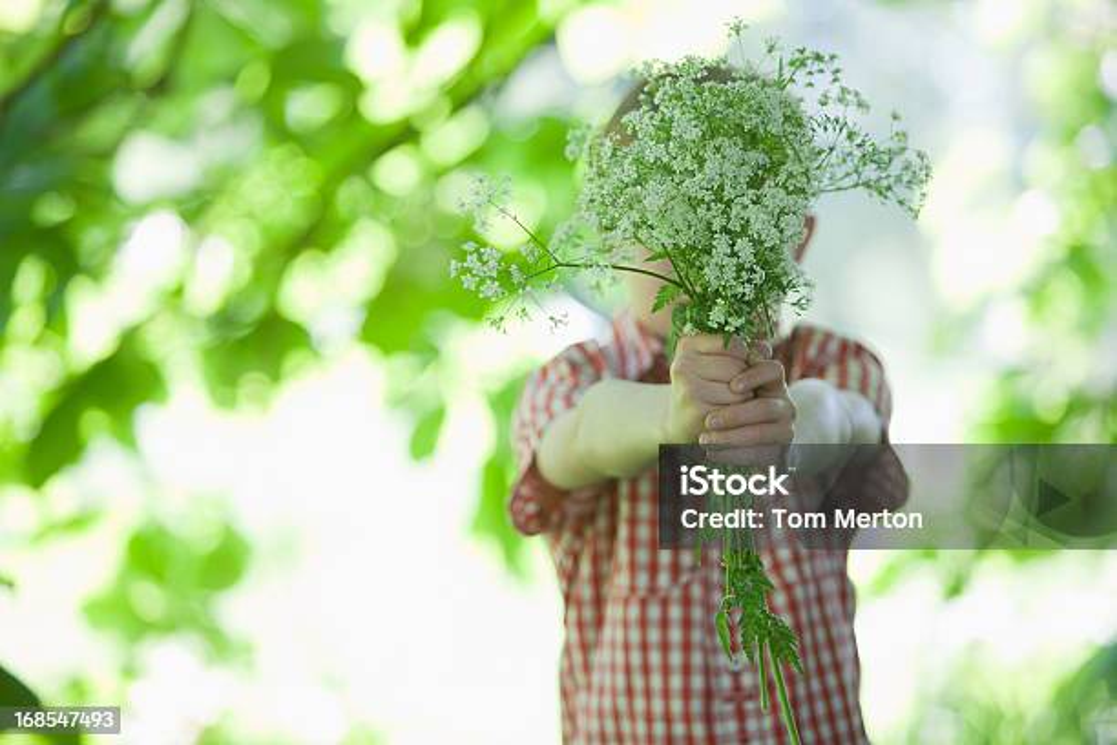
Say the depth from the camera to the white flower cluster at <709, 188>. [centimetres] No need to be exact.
110 centimetres.
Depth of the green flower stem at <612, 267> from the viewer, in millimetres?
1153 millimetres.
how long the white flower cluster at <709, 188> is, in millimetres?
290 millimetres.
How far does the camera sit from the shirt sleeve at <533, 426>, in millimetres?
1453 millimetres.
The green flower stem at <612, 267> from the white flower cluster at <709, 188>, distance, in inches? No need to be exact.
3 inches.
